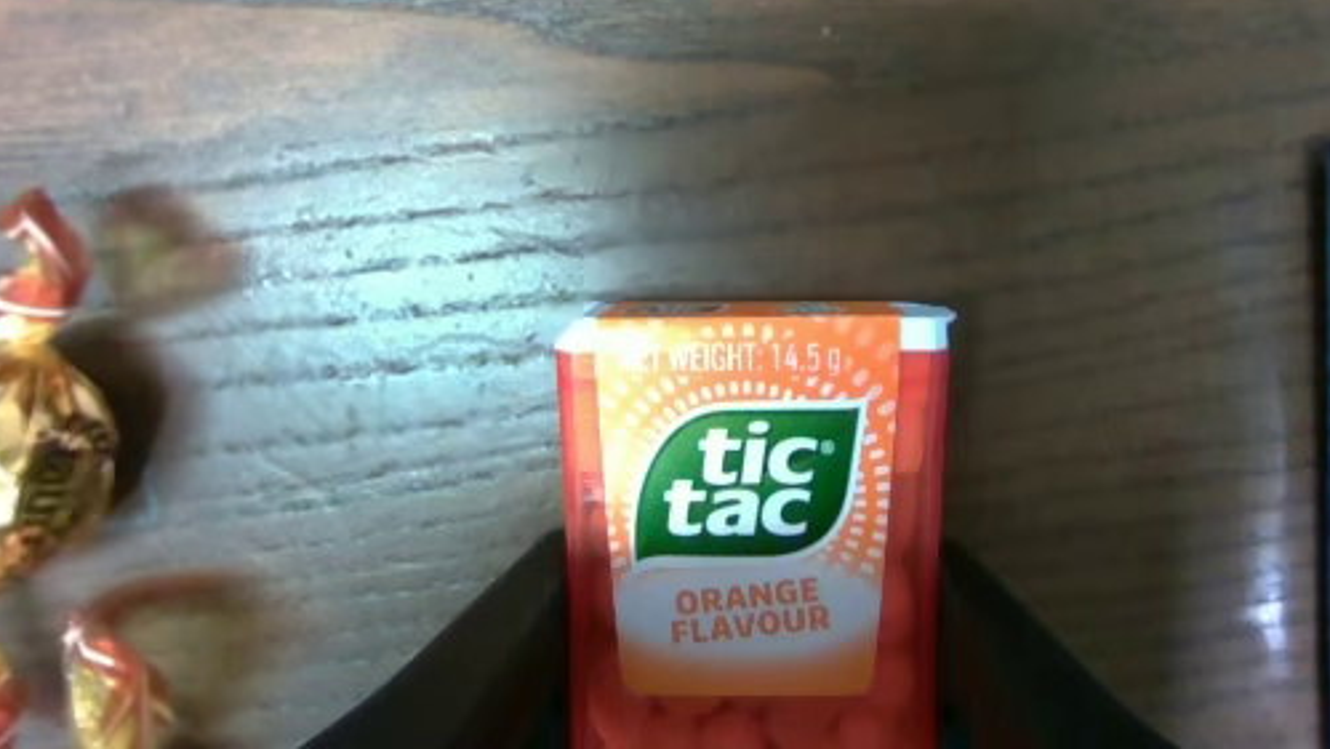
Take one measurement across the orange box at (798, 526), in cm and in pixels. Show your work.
True size ≈ 3.4 cm
Edge pixels: (569, 526), (939, 526)
Size in the image = 939 - 569 = 370 px
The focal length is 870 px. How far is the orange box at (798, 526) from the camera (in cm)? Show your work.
Depth = focal length * true size / size in the image = 870 * 3.4 / 370 = 8.0 cm
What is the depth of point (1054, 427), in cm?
10.1
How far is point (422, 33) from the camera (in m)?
0.096
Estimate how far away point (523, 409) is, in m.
0.098
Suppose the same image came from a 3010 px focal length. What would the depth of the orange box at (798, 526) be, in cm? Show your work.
Depth = focal length * true size / size in the image = 3010 * 3.4 / 370 = 27.7 cm
